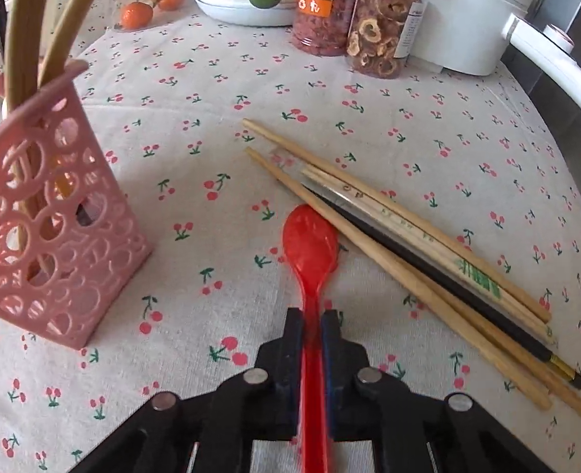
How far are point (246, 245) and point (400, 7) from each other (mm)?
My estimate is 215 mm.
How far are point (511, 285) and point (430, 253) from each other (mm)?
My estimate is 60 mm.
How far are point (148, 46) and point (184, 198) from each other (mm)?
My estimate is 217 mm.
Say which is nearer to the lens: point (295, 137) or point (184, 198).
Looks like point (184, 198).
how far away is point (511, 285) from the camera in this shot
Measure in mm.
It's roughly 137 mm from the lens.
